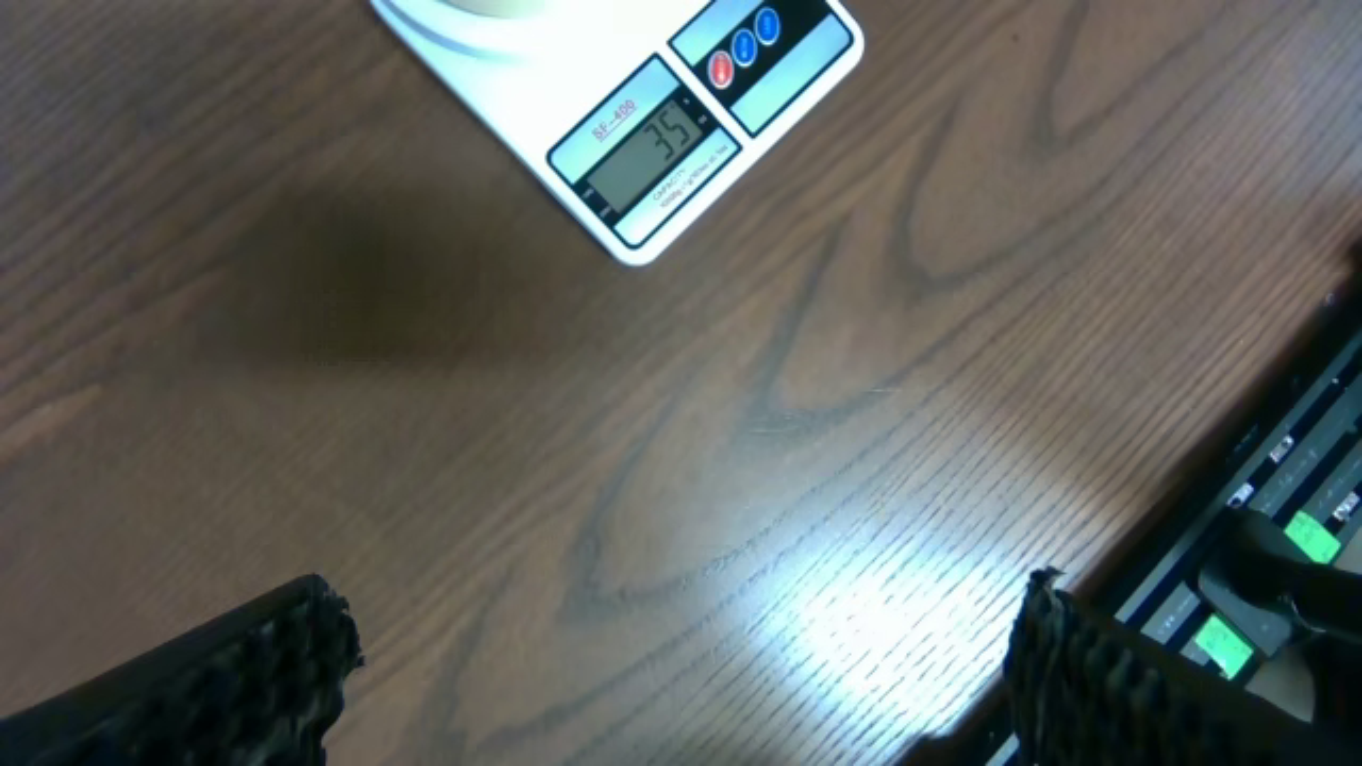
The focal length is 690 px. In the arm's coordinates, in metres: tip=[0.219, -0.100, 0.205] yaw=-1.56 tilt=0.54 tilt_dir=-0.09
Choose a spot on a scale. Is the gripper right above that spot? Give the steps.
Scale: at (641, 94)
Going straight down, the gripper lands at: (656, 498)
Gap right in the picture ≈ -0.008 m
Gap up in the picture ≈ 0.174 m
Picture right, in the arm's axes = (cos(yaw), sin(yaw)) = (cos(-1.56), sin(-1.56)) = (0.011, -1.000)
Picture up, in the arm's axes = (-sin(yaw), cos(yaw)) = (1.000, 0.011)
Move = gap right · picture right + gap up · picture up = -0.008 · (0.011, -1.000) + 0.174 · (1.000, 0.011) = (0.174, 0.010) m
Target = tip + move = (0.219, -0.100) + (0.174, 0.010) = (0.393, -0.090) m
Length of the move = √(0.174² + 0.010²) = 0.174 m
Lined up (within 0.02 m)? 0.174 ≥ 0.02, so no
